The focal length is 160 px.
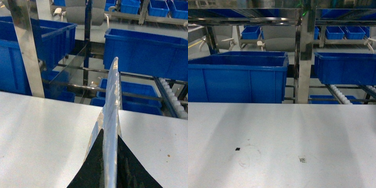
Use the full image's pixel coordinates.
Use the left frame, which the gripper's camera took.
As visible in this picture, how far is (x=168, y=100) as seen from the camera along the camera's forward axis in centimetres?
64.0

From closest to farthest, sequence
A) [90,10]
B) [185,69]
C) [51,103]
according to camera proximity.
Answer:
[51,103]
[185,69]
[90,10]

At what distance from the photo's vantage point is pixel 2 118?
0.377 metres

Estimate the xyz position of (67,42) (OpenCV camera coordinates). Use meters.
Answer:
(-0.151, -0.293, 0.892)

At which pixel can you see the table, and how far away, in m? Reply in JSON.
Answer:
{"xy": [24, 125], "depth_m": 0.367}

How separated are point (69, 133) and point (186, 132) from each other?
0.925 ft

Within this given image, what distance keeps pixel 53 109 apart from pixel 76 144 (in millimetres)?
120

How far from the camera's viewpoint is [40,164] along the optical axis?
0.300 m

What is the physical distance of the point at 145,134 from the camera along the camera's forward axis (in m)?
0.367

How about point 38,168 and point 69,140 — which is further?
point 69,140

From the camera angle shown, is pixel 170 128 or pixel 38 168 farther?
pixel 170 128

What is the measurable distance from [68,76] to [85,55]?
399 mm

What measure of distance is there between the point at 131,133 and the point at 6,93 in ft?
1.160

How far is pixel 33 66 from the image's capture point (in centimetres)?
38.0

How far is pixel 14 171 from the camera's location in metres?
0.287

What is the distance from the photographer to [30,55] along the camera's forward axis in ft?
1.187

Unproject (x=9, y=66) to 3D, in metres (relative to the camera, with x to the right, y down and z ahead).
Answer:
(-0.255, -0.084, 0.478)

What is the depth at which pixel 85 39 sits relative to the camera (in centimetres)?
103.0
